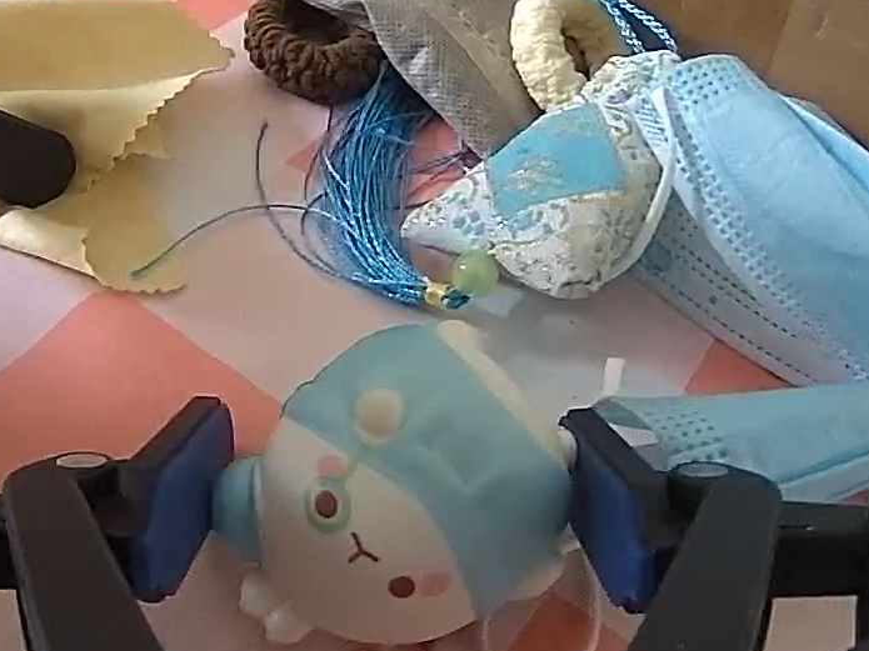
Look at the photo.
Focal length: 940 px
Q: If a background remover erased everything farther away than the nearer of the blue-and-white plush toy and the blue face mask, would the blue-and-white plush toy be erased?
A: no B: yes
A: A
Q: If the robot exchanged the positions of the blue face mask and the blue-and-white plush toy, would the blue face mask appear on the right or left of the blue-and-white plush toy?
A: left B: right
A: A
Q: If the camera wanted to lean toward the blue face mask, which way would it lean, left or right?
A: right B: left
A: A
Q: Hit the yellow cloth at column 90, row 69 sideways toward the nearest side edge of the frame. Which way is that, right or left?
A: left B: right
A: A
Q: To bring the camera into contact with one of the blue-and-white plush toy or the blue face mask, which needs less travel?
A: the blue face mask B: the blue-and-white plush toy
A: B
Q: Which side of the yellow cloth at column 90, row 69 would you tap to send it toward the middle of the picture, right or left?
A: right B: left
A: B
